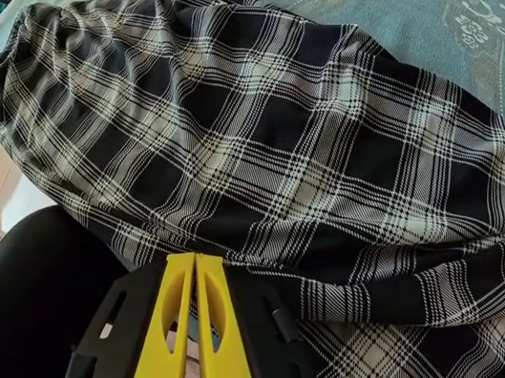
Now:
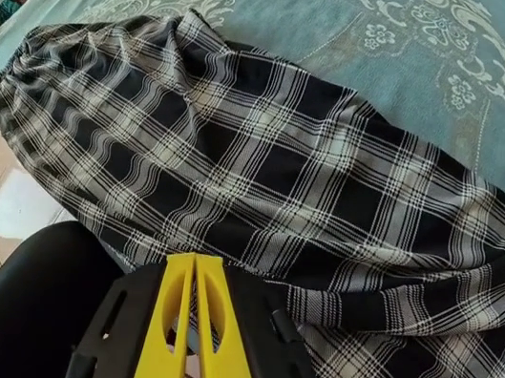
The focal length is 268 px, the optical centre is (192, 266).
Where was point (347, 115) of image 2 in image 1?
[350, 54]
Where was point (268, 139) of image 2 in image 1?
[265, 91]
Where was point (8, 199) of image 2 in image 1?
[19, 196]
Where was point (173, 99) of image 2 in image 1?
[162, 65]
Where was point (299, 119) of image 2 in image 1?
[297, 67]
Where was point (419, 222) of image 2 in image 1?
[450, 174]
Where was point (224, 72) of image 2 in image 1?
[213, 24]
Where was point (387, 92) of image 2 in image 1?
[390, 30]
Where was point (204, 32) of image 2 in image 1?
out of view
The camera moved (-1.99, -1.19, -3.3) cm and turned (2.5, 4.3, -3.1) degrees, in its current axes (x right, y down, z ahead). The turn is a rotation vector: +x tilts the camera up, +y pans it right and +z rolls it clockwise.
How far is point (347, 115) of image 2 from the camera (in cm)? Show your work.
In image 1: (350, 54)
Lens distortion: too large to triangulate
Estimated depth ≈ 21.1 cm
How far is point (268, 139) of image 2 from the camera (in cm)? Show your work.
In image 1: (265, 91)
Lens distortion: too large to triangulate
Estimated depth ≈ 23.7 cm
